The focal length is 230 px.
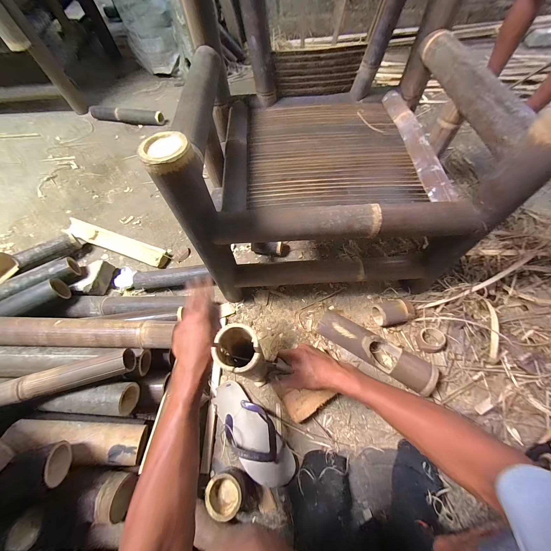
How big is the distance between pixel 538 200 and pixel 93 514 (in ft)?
5.113

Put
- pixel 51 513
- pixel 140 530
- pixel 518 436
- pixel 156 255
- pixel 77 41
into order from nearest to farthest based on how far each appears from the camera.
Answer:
pixel 140 530 < pixel 51 513 < pixel 518 436 < pixel 156 255 < pixel 77 41

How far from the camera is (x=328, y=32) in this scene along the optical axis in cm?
157.6

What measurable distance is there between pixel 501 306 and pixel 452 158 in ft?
2.348

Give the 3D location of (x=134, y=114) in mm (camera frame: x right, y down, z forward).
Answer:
(-777, -889, 1279)

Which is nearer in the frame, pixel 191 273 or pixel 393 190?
pixel 393 190

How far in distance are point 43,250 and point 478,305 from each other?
1.388m

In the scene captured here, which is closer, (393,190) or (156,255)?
(393,190)

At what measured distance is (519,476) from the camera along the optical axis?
0.253m

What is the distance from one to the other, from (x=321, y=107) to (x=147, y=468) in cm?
86.5

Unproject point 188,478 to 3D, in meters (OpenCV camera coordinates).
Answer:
(-0.119, 0.280, 0.320)

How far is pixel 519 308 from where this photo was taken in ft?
2.126

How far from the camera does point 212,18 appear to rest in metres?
0.538

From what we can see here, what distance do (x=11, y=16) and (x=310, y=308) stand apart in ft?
5.544

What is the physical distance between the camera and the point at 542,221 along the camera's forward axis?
80.9 centimetres

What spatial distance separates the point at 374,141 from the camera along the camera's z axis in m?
0.591

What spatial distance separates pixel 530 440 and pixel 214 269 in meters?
0.828

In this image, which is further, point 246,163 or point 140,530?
point 246,163

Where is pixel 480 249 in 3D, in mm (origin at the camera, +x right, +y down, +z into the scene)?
(632, -79, 715)

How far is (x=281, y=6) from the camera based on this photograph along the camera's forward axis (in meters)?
1.450

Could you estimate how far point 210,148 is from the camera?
0.565 meters

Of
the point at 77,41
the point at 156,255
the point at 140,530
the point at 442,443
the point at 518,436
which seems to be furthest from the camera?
the point at 77,41

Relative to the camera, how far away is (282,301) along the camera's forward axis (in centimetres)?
74.9
